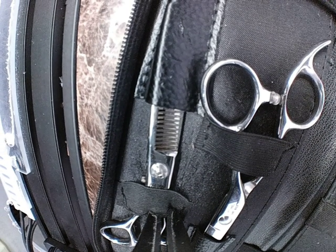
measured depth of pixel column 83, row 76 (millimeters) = 87
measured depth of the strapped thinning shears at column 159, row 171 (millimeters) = 84
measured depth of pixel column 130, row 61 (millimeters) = 71
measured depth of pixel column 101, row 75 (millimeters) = 85
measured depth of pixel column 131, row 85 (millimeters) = 77
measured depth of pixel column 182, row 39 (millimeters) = 62
